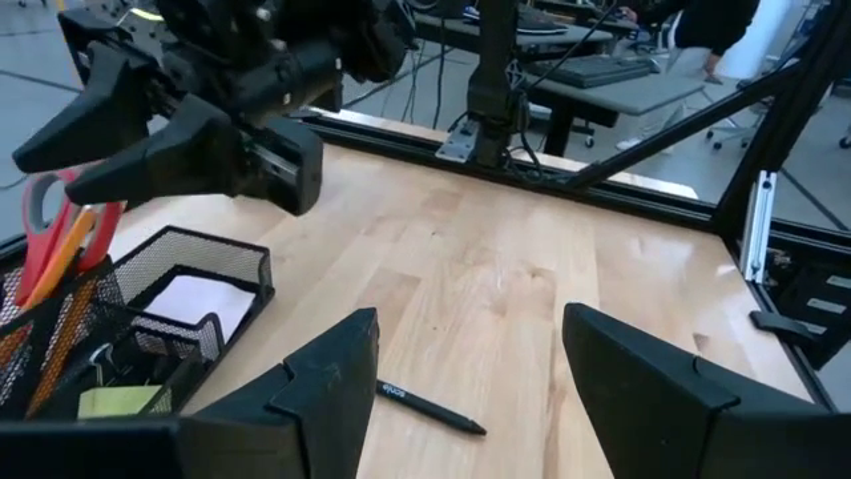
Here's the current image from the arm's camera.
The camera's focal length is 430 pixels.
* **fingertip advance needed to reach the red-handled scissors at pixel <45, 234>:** 15.5 centimeters
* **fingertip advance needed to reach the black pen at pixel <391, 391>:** 17.3 centimeters
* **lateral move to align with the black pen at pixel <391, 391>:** left: 3.9 centimeters
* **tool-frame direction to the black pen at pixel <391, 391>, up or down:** down
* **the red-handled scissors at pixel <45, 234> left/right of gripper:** left
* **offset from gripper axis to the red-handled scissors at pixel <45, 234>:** left: 25.1 centimeters / down: 3.0 centimeters
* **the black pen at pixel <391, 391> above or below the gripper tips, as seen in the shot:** below
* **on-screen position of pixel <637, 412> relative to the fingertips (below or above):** below
